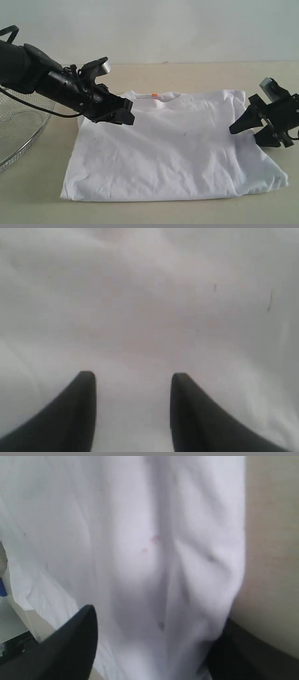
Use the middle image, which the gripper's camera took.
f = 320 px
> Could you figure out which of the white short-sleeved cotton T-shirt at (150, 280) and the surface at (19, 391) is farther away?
The white short-sleeved cotton T-shirt at (150, 280)
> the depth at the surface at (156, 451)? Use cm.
19.2 centimetres
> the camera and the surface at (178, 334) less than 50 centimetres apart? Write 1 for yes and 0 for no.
1
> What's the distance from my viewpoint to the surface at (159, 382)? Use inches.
7.8 inches
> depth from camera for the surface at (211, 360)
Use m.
0.220 metres
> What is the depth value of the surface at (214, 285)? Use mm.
230 millimetres
